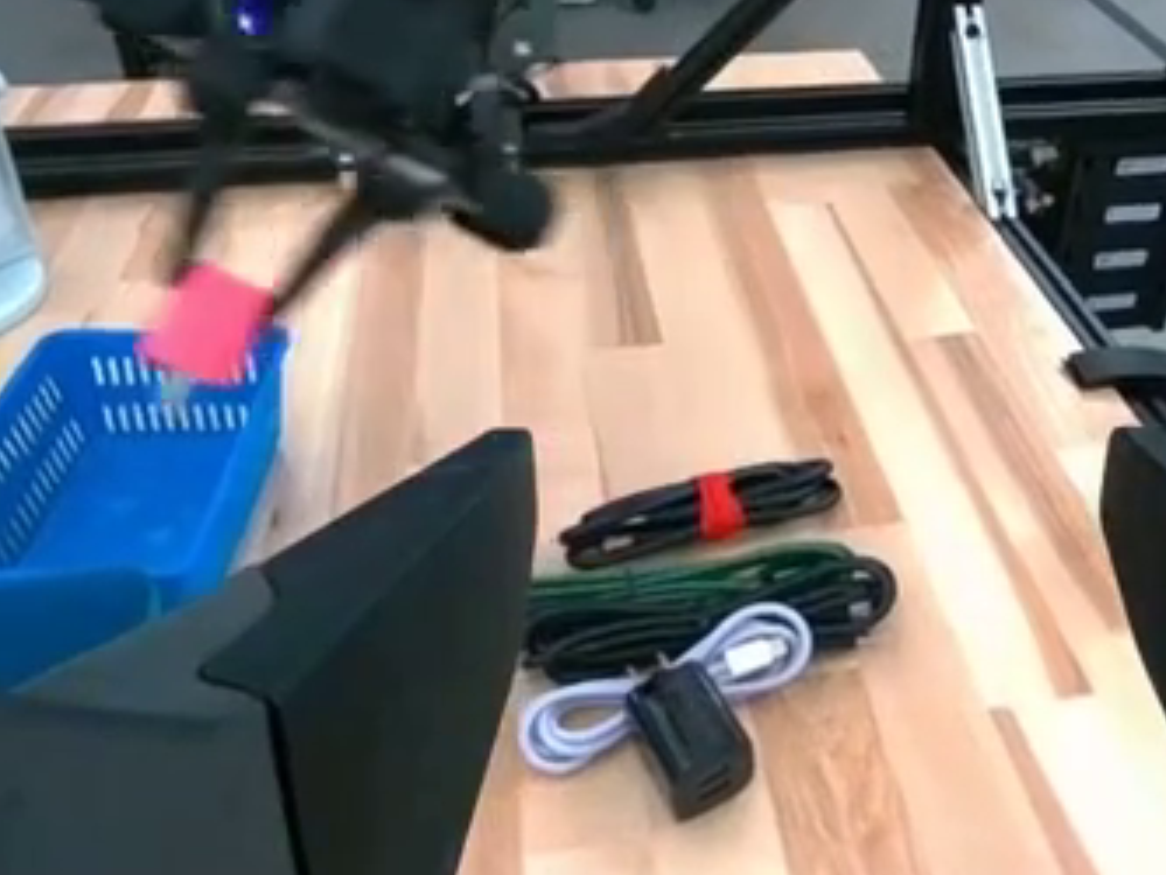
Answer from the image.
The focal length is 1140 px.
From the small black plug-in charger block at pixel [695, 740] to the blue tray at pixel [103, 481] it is 31 centimetres.
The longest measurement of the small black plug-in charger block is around 5 centimetres.
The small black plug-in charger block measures 3 centimetres across.
